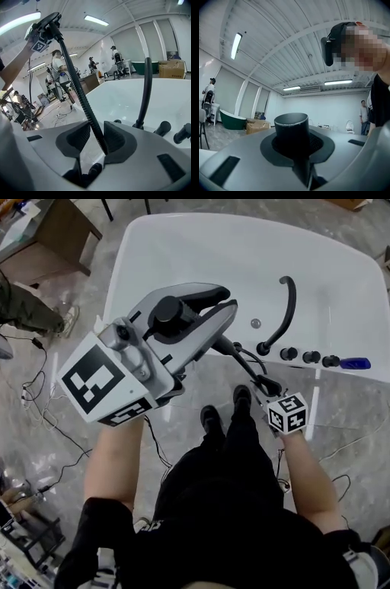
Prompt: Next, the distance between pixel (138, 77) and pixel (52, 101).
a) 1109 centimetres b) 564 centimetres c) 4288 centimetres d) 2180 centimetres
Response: b

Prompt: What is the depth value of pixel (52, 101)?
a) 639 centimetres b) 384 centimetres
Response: b

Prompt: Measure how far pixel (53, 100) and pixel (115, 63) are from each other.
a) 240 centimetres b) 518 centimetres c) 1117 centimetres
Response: b

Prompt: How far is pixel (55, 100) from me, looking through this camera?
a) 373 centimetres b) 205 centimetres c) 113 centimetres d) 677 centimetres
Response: a

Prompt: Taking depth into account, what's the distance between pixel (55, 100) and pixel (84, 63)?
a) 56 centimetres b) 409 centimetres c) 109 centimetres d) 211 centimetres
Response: b

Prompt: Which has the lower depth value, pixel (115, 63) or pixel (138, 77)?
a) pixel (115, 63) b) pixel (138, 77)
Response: b

